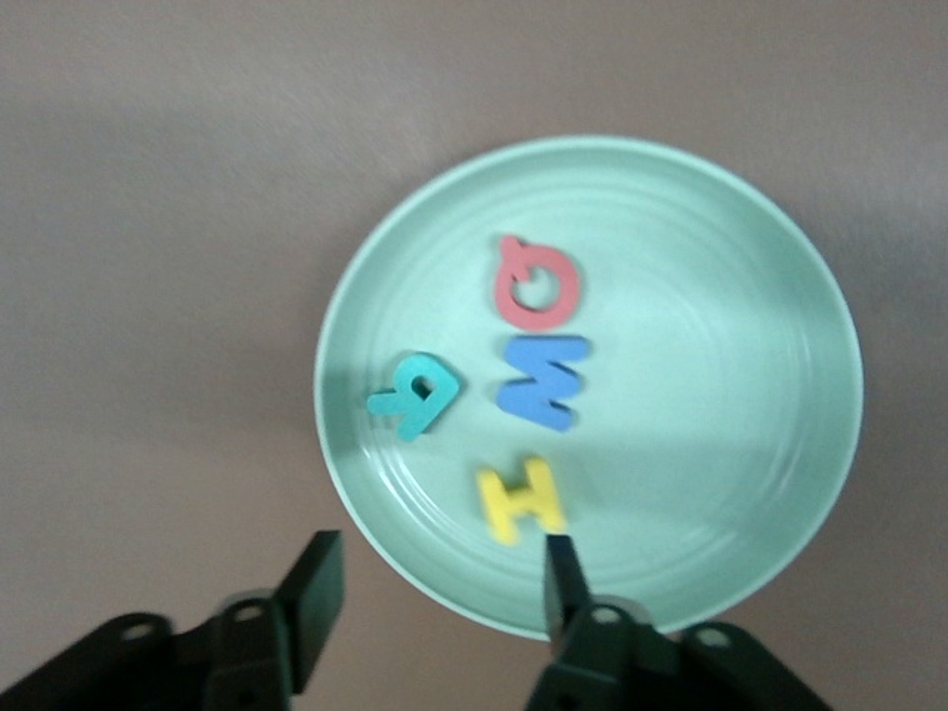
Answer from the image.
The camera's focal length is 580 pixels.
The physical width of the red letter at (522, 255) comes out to 3.1 cm.
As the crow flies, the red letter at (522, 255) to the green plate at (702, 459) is 11.0 cm.
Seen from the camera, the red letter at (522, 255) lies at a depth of 21.7 cm.
